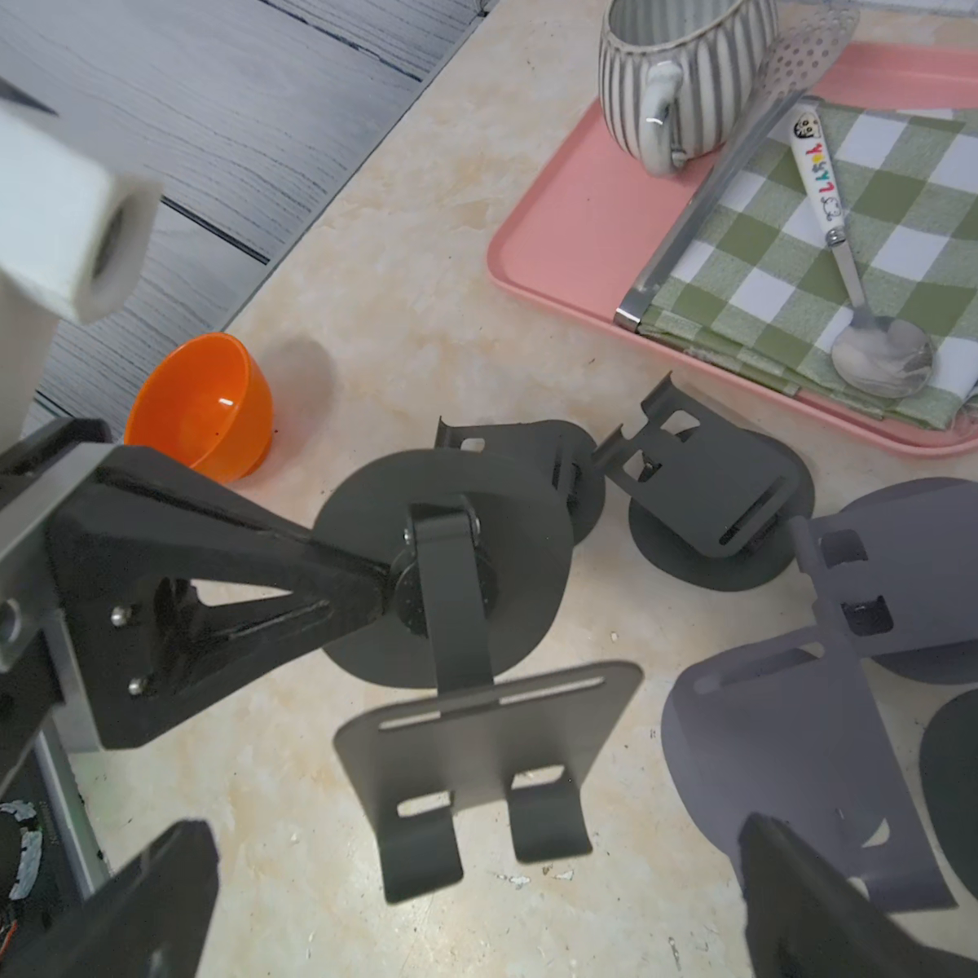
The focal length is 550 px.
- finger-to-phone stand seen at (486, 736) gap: 1.0 inches
